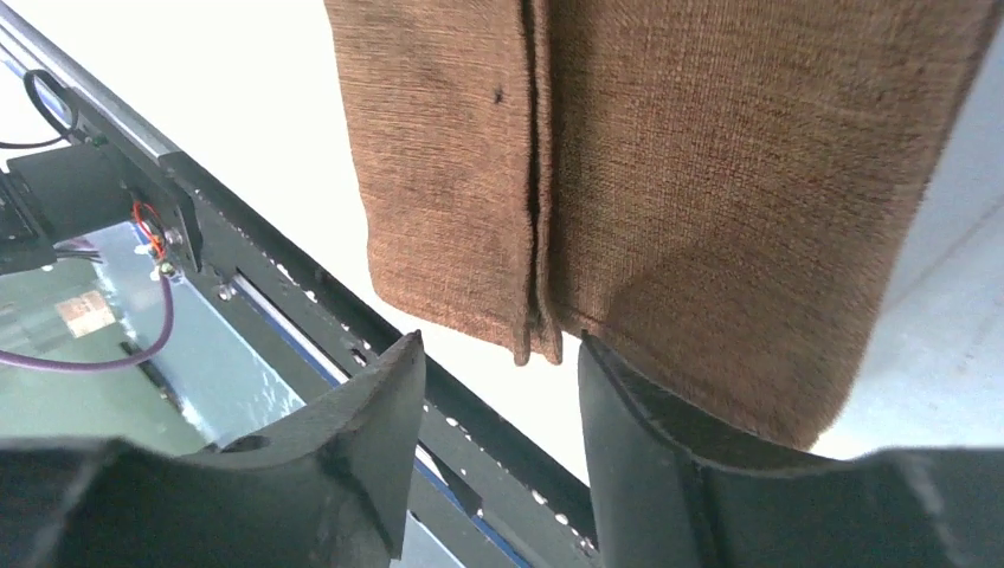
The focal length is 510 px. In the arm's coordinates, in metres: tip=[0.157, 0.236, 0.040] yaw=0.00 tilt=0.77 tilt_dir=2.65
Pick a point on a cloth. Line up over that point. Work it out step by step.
Cloth: at (647, 165)
Spot straight below the gripper: (536, 316)
Error right in the image ≈ 0.027 m
Error up in the image ≈ 0.053 m
Image right, in the arm's axes = (cos(yaw), sin(yaw)) = (cos(0.00), sin(0.00)) = (1.000, 0.000)
Image up, in the arm's axes = (-sin(yaw), cos(yaw)) = (0.000, 1.000)
Move = error right · image right + error up · image up = 0.027 · (1.000, 0.000) + 0.053 · (0.000, 1.000) = (0.027, 0.053) m
New position = tip + move = (0.157, 0.236) + (0.027, 0.053) = (0.184, 0.289) m
Length of the move = √(0.027² + 0.053²) = 0.059 m
Already lined up (within 0.02 m)? 0.059 ≥ 0.02, so no
